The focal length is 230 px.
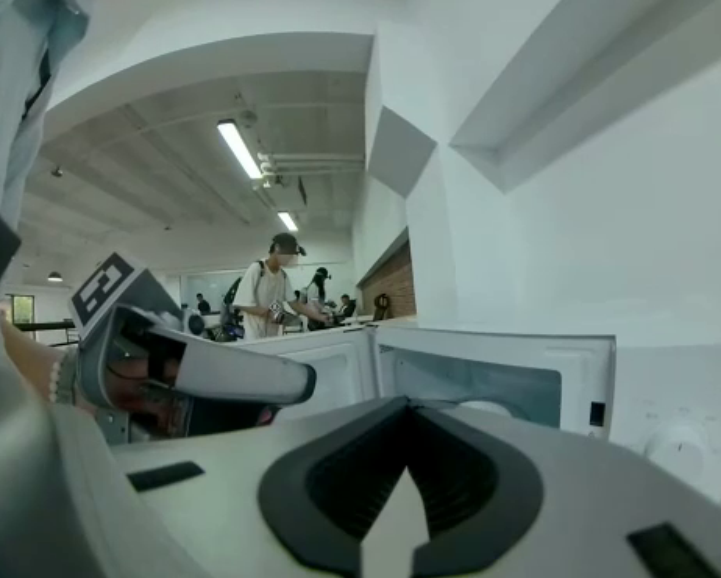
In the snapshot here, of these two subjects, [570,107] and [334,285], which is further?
[334,285]

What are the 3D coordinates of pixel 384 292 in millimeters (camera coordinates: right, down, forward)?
(263, 44, 2578)

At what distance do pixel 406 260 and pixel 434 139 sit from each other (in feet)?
3.761

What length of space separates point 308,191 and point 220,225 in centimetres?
207.3

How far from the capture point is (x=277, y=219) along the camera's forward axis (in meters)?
4.415

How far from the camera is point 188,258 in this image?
4.236m

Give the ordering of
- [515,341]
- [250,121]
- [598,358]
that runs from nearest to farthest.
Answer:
[598,358], [515,341], [250,121]

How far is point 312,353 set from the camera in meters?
0.343

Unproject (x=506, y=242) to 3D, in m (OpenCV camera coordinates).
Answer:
(0.387, -0.124, 0.543)

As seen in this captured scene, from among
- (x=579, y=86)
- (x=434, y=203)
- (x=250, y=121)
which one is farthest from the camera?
(x=250, y=121)

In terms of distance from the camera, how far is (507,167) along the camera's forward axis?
517 millimetres

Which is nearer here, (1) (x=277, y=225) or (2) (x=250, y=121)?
(2) (x=250, y=121)

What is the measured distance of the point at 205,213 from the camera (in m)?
4.164

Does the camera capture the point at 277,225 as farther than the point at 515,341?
Yes

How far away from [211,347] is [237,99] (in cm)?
283.2

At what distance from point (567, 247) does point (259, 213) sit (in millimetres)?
4846

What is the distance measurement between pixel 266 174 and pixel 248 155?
36.6 centimetres

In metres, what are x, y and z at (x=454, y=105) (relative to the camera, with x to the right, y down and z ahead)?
(0.227, -0.483, 0.481)

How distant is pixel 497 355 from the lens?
7.61 inches

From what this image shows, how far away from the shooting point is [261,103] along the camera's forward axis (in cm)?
196.6

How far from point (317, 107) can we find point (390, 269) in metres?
1.858

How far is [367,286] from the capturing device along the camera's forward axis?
3.690 meters

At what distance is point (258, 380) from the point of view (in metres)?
0.107
